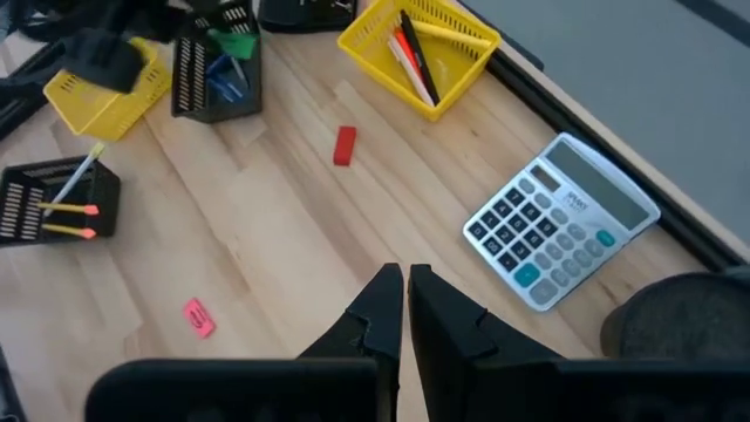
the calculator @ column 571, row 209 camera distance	0.37 meters
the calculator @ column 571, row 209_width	0.15 meters
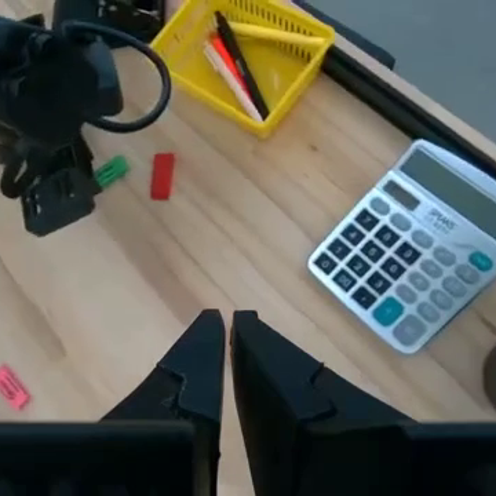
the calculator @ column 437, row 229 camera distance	0.36 meters
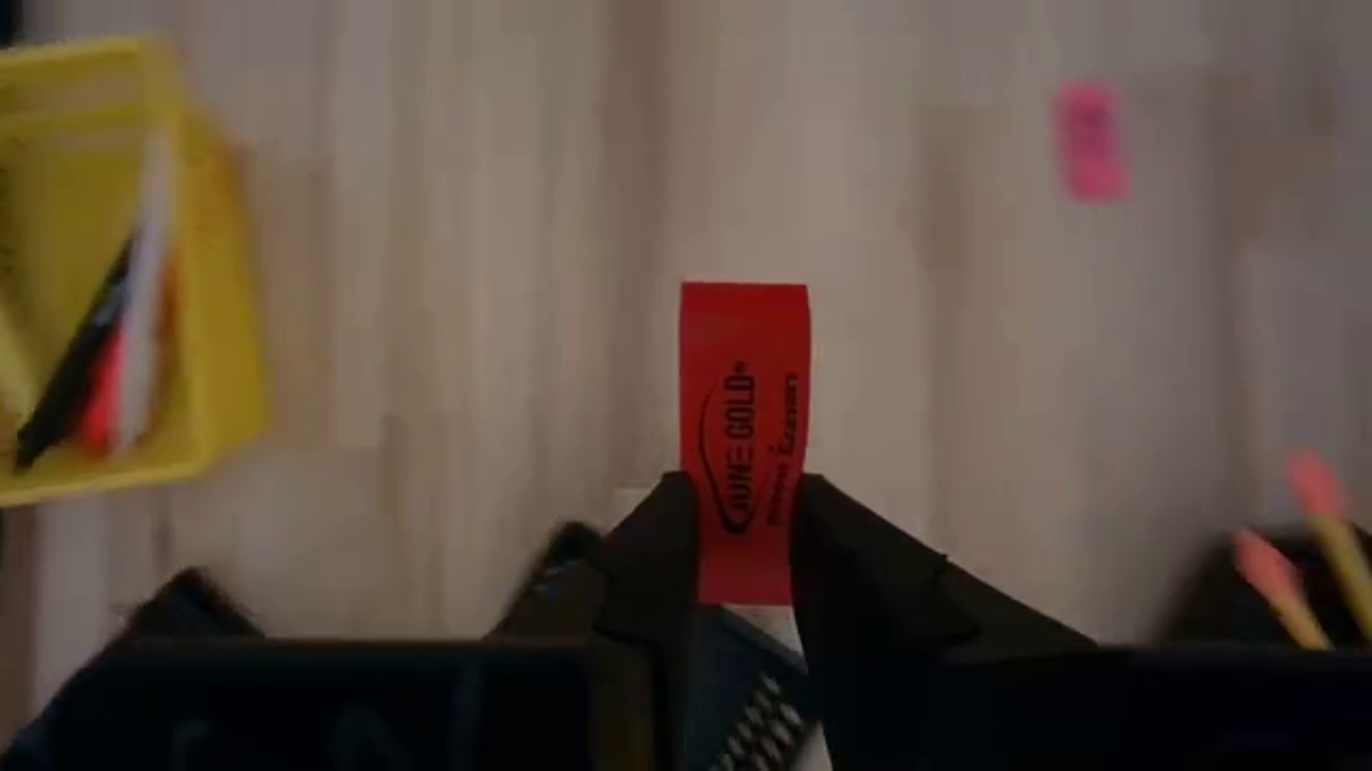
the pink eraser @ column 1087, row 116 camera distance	0.30 meters
